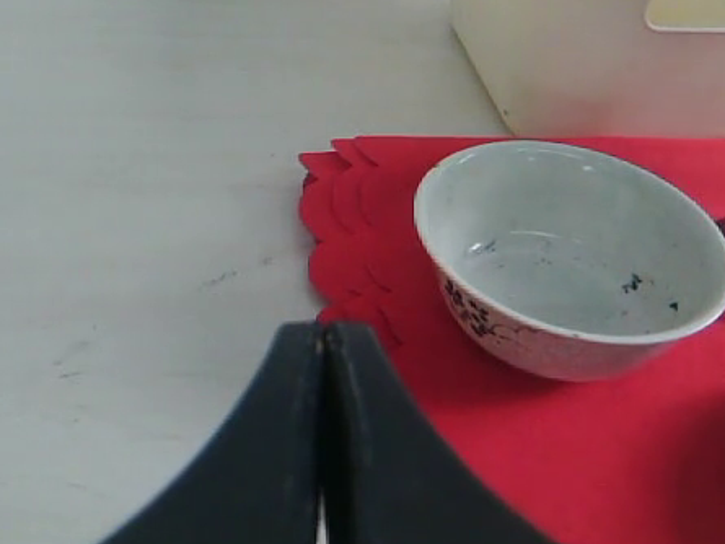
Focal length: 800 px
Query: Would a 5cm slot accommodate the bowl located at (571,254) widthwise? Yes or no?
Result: no
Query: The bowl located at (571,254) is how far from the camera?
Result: roughly 372mm
